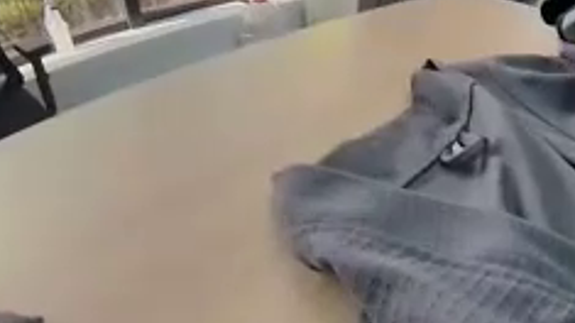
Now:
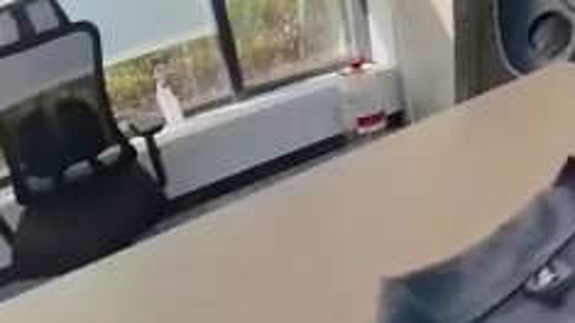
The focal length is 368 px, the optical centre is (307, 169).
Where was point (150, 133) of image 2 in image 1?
[37, 56]
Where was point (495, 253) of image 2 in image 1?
[400, 126]
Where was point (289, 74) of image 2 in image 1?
[189, 2]
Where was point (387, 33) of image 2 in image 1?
out of view
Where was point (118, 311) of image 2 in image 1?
[1, 202]
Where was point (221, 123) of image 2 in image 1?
[114, 49]
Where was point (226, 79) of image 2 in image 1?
[121, 5]
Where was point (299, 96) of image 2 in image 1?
[198, 23]
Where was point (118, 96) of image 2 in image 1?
[3, 25]
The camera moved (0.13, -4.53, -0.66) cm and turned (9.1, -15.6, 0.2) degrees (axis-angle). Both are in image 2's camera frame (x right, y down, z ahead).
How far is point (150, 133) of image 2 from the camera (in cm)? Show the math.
Match in image 1: (37, 56)
Lens distortion: too large to triangulate
Depth by eye ≈ 111.6 cm
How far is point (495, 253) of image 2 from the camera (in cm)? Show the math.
Match in image 1: (400, 126)
Lens distortion: too large to triangulate
Depth by eye ≈ 21.3 cm
